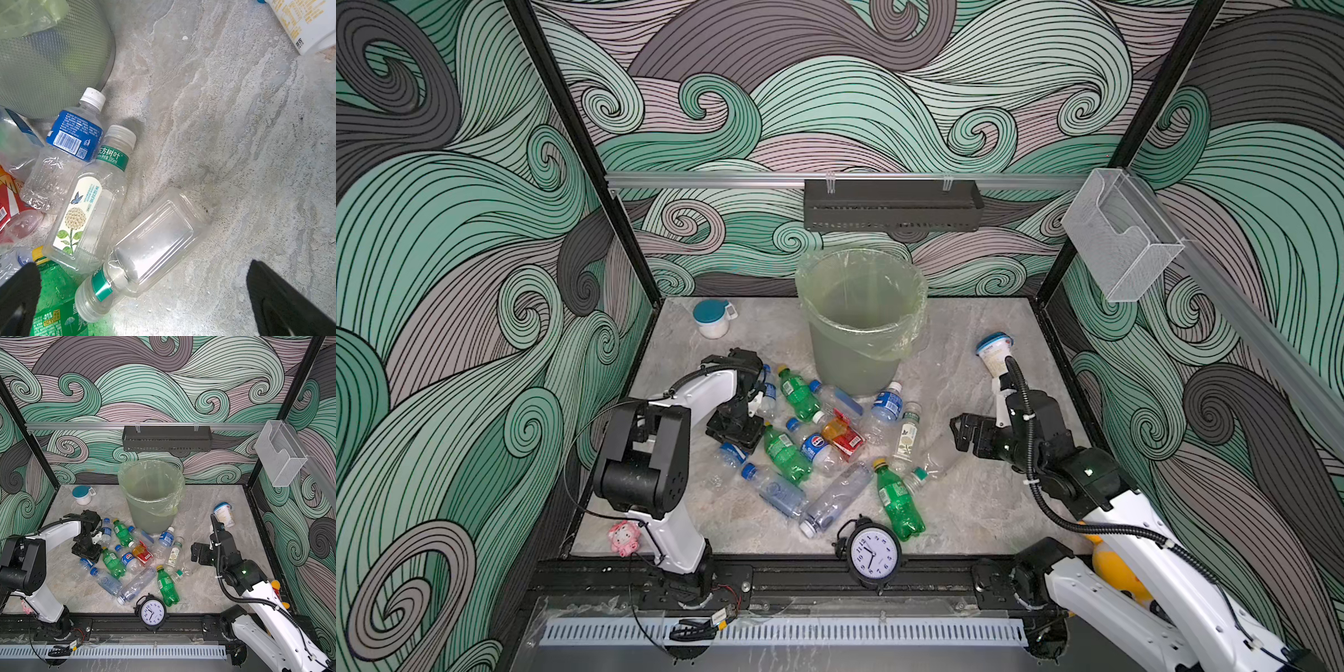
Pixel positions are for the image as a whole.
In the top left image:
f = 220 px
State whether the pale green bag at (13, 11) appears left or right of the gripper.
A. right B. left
B
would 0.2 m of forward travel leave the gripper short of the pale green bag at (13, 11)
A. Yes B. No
B
